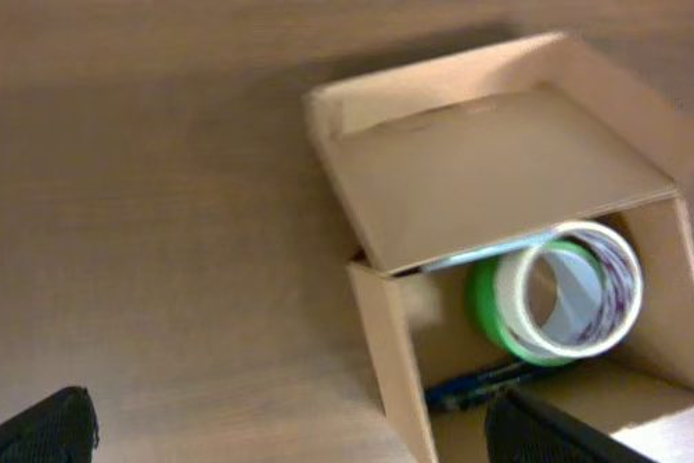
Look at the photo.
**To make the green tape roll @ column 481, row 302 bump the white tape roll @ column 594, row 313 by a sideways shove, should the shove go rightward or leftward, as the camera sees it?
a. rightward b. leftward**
a

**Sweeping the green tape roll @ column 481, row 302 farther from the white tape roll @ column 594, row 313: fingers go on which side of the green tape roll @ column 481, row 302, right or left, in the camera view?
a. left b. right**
b

